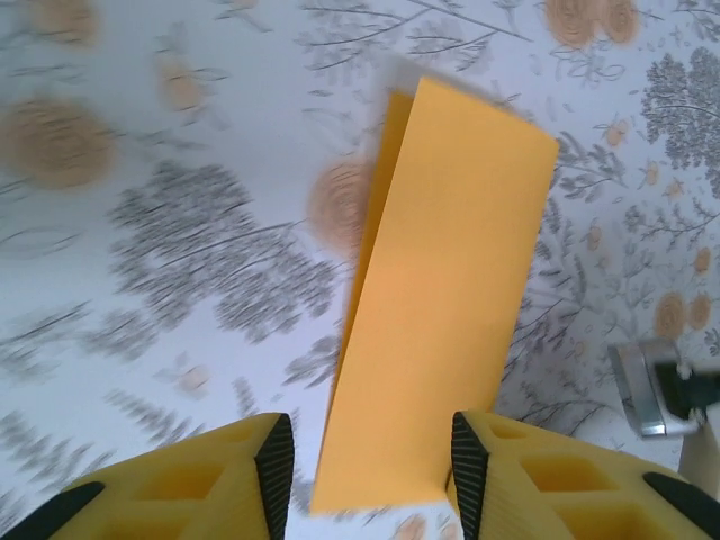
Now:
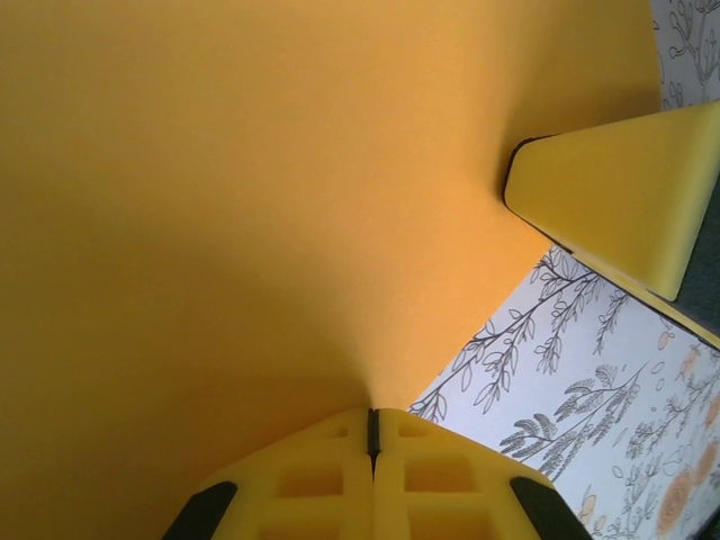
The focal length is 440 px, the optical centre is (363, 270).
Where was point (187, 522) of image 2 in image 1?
on the gripper
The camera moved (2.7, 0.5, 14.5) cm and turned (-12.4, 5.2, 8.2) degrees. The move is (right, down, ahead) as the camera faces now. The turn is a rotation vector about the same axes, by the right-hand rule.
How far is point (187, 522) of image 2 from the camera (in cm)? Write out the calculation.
Same point in image 1: it moves with the camera, so can't triangulate
Depth by eye ~ 5.6 cm
